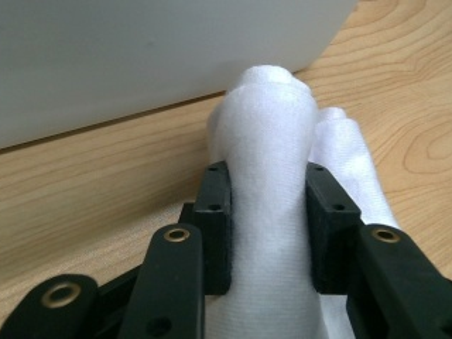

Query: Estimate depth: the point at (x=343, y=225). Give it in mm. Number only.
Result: 75
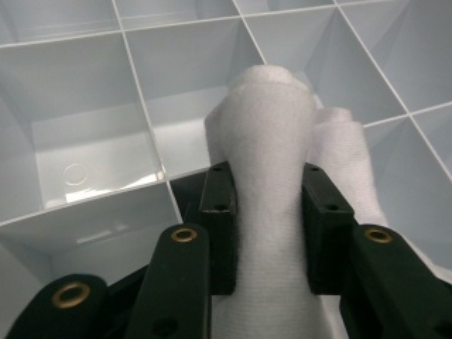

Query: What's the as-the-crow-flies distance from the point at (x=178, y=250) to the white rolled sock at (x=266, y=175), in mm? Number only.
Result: 37
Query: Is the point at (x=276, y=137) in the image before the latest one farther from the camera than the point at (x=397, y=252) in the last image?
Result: yes
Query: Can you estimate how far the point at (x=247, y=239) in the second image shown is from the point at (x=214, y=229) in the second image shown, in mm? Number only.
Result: 13
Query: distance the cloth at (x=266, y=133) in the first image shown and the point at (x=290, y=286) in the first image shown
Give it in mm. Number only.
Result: 46
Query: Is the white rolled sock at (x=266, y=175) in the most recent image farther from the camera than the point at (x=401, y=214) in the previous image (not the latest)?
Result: no
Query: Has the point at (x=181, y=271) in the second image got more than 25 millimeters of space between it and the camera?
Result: yes
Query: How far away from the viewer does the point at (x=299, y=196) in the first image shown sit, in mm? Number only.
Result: 91
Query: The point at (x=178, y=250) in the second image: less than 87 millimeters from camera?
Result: yes
